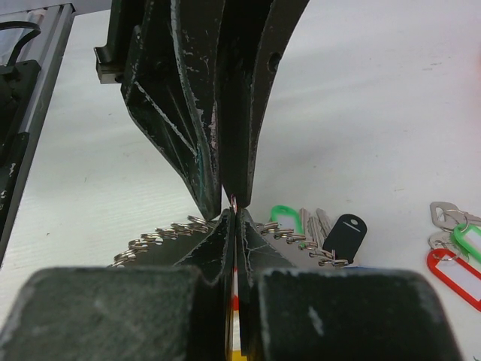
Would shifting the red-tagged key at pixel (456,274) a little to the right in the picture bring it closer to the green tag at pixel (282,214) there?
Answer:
No.
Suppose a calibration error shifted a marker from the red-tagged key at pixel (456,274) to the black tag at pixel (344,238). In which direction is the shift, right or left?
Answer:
Left.
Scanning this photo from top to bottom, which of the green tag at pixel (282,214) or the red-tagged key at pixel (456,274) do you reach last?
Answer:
The red-tagged key.
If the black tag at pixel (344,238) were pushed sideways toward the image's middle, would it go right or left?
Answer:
Left.
